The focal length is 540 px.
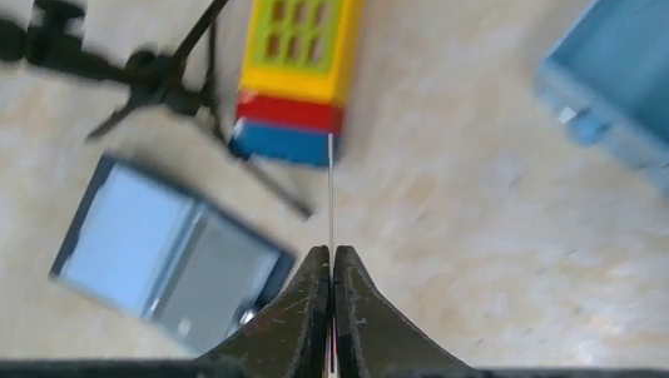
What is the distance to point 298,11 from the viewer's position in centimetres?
33.7

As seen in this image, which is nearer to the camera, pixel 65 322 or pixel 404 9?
pixel 404 9

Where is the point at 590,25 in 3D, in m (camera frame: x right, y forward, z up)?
(0.146, 0.301, 0.093)

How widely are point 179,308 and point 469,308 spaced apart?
0.200m

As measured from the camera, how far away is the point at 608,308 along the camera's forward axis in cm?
31.4

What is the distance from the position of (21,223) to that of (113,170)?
126mm

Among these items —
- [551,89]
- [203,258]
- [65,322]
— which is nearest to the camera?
[551,89]

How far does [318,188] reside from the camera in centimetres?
36.8

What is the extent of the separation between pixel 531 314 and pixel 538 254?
0.037 meters

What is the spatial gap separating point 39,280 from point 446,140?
341 mm

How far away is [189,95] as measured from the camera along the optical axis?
1.104 feet

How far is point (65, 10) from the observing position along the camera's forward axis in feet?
0.808

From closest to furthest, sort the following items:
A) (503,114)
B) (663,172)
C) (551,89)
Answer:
1. (663,172)
2. (551,89)
3. (503,114)

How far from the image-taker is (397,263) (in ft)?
1.154

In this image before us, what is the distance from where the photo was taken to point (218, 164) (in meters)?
0.391

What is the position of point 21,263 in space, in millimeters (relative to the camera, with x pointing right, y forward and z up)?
(-255, 446, -61)

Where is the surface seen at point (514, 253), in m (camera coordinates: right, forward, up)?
(0.110, 0.330, -0.039)

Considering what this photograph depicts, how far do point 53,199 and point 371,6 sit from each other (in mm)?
291

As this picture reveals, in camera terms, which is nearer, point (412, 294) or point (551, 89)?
point (551, 89)

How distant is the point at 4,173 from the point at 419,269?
0.350 meters

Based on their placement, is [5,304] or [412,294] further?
[5,304]

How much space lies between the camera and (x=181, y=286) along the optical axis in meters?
0.387

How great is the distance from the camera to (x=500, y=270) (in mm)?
332
